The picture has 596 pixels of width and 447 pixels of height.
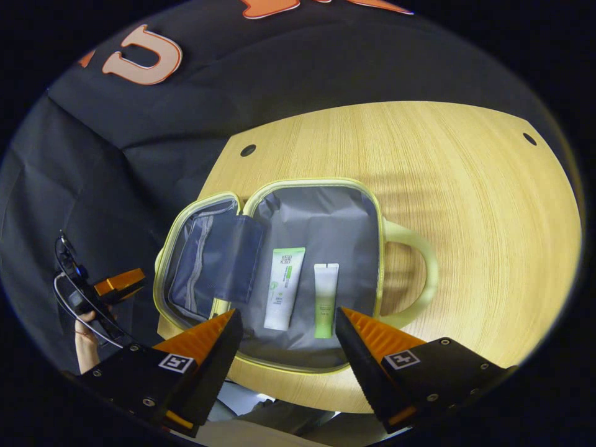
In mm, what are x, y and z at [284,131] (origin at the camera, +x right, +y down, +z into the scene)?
(-34, -303, 526)

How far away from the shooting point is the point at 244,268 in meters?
0.293

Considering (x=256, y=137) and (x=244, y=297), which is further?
(x=256, y=137)

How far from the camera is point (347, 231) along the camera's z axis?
1.001ft

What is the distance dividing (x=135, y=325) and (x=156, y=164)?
0.918m

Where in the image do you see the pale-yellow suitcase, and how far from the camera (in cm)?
[313, 205], 33.2 cm

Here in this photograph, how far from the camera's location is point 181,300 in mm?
323

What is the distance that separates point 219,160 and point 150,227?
0.517m

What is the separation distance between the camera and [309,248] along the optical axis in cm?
32.2

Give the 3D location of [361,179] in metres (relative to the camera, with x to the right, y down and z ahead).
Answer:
(0.118, -0.092, 0.352)

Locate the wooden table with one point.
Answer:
[474,205]

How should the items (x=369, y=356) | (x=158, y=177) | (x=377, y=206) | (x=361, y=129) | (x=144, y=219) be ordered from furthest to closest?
(x=144, y=219)
(x=158, y=177)
(x=361, y=129)
(x=377, y=206)
(x=369, y=356)

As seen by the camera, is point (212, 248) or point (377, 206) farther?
point (212, 248)

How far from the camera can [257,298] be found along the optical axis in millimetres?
293

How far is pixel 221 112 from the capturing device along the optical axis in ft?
1.646

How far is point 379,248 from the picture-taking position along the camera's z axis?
0.212 meters

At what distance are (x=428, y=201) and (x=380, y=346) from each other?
0.925 ft

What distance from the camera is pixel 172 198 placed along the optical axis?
738 mm

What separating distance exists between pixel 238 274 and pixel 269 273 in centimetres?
5.6
